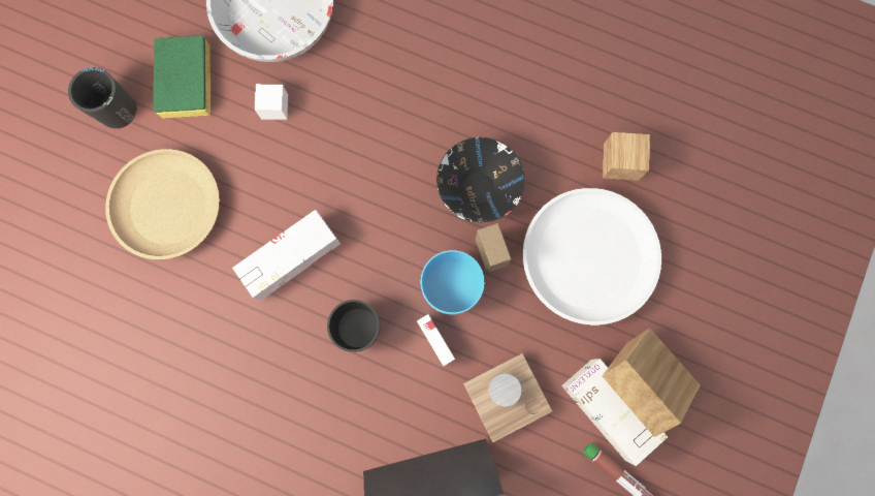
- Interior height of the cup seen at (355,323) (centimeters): 4
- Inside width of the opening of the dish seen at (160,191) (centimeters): 12
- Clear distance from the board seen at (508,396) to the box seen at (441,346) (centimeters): 3
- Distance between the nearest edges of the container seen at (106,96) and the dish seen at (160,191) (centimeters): 5
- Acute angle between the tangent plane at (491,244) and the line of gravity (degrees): 90
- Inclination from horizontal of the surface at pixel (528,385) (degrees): 0
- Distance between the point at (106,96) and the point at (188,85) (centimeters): 10
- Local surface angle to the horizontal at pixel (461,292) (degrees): 0
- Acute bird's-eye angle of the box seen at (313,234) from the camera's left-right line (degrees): 36
